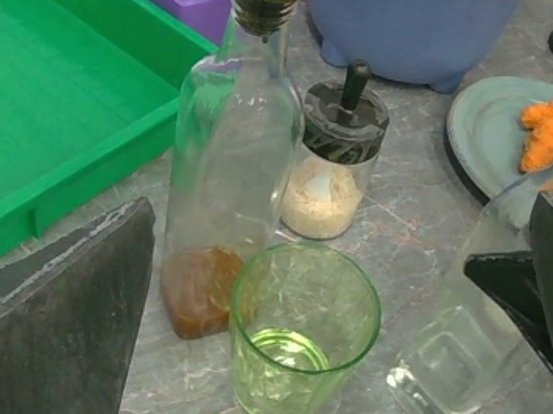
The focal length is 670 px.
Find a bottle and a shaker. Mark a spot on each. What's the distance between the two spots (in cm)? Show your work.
Bottle: at (237, 117), depth: about 31.6 cm
Shaker: at (348, 119), depth: about 45.6 cm
Offset in the image plane: about 5.1 cm
Depth offset = 45.6 - 31.6 = 14.0 cm
Total distance = sqrt(offset in the image plane^2 + depth offset^2) = sqrt(5.1^2 + 14.0^2) = 14.9 cm
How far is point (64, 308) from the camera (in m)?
0.100
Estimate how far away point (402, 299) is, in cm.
49.6
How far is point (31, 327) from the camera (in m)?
0.090
